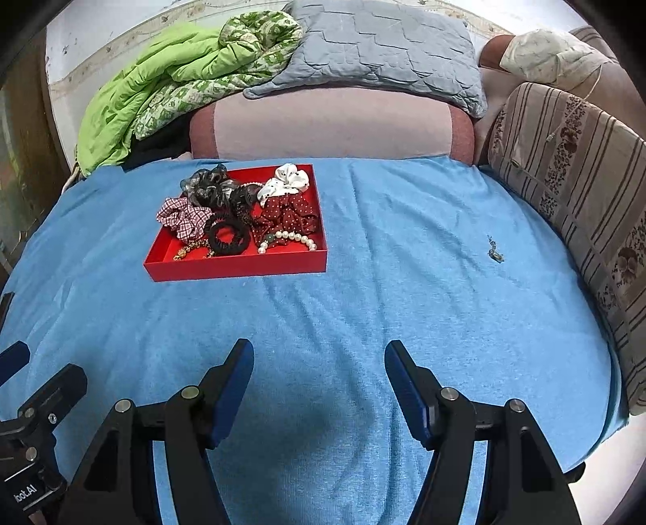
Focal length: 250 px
estimated depth of the spot at [171, 328]: 0.236 metres.
depth of the spot at [142, 389]: 0.184 metres.
dist the spot at [305, 131] to the spot at [457, 470]: 0.633 metres.
larger camera distance the spot at [205, 227] or the spot at [305, 131]: The spot at [305, 131].
